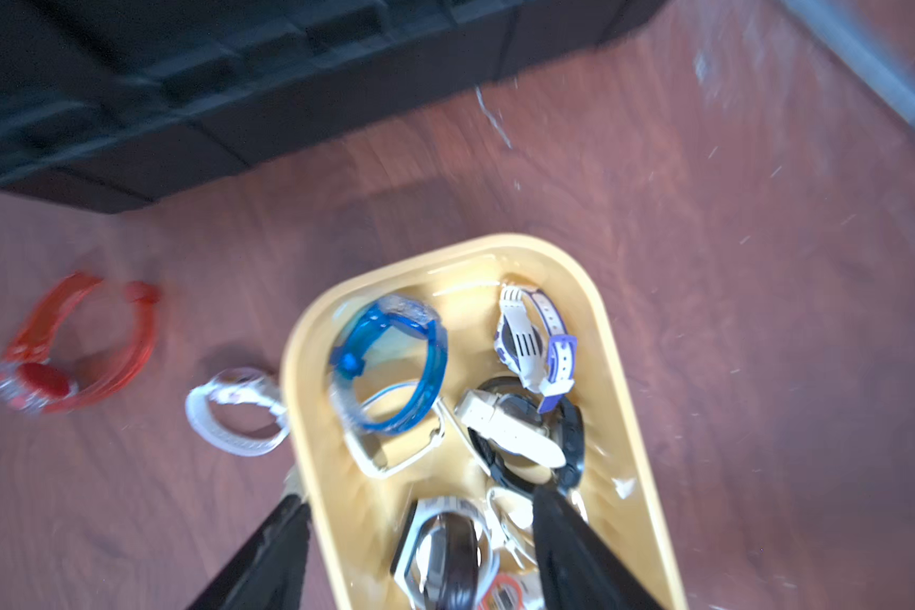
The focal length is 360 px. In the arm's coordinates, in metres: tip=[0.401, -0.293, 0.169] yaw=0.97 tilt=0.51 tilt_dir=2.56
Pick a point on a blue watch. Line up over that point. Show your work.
Blue watch: at (398, 311)
Where the gripper would land: (428, 399)
Offset right in the image ≈ -0.019 m
Offset up in the image ≈ 0.047 m
Image right, in the arm's axes = (cos(yaw), sin(yaw)) = (cos(0.97), sin(0.97)) = (0.565, 0.825)
Image up, in the arm's axes = (-sin(yaw), cos(yaw)) = (-0.825, 0.565)
Move = offset right · image right + offset up · image up = -0.019 · (0.565, 0.825) + 0.047 · (-0.825, 0.565) = (-0.050, 0.011) m
Goal = tip + move = (0.401, -0.293) + (-0.050, 0.011) = (0.351, -0.282) m
Length of the move = √((-0.050)² + 0.011²) = 0.051 m
Lined up before the move (within 0.02 m)? 0.051 ≥ 0.02, so no
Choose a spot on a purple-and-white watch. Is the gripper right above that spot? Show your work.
Purple-and-white watch: at (540, 362)
Where the gripper would land: (428, 399)
Offset right in the image ≈ 0.066 m
Offset up in the image ≈ 0.019 m
Image right, in the arm's axes = (cos(yaw), sin(yaw)) = (cos(0.97), sin(0.97)) = (0.565, 0.825)
Image up, in the arm's axes = (-sin(yaw), cos(yaw)) = (-0.825, 0.565)
Move = offset right · image right + offset up · image up = 0.066 · (0.565, 0.825) + 0.019 · (-0.825, 0.565) = (0.022, 0.065) m
Goal = tip + move = (0.401, -0.293) + (0.022, 0.065) = (0.423, -0.228) m
Length of the move = √(0.022² + 0.065²) = 0.069 m
Lined up (within 0.02 m)? 0.069 ≥ 0.02, so no
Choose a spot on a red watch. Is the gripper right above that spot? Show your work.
Red watch: at (36, 387)
Where the gripper would land: (428, 399)
Offset right in the image ≈ -0.250 m
Offset up in the image ≈ 0.002 m
Image right, in the arm's axes = (cos(yaw), sin(yaw)) = (cos(0.97), sin(0.97)) = (0.565, 0.825)
Image up, in the arm's axes = (-sin(yaw), cos(yaw)) = (-0.825, 0.565)
Move = offset right · image right + offset up · image up = -0.250 · (0.565, 0.825) + 0.002 · (-0.825, 0.565) = (-0.143, -0.205) m
Goal = tip + move = (0.401, -0.293) + (-0.143, -0.205) = (0.258, -0.498) m
Length of the move = √((-0.143)² + (-0.205)²) = 0.250 m
Lined up (within 0.02 m)? 0.250 ≥ 0.02, so no
